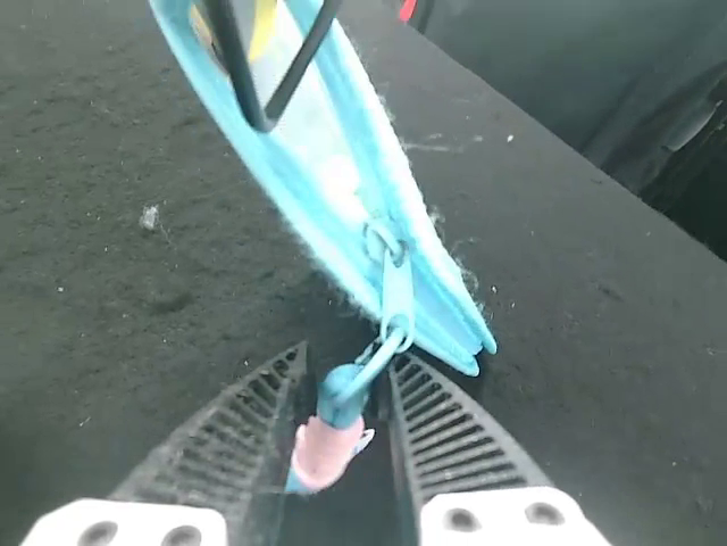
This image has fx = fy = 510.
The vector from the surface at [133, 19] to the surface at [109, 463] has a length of 35 centimeters.
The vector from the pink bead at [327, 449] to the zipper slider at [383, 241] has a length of 7 centimeters.
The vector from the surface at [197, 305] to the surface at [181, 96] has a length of 18 centimeters.
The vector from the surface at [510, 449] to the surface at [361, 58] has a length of 43 centimeters.
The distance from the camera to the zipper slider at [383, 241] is 17 centimeters.
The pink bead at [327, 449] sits 14 centimeters from the camera.
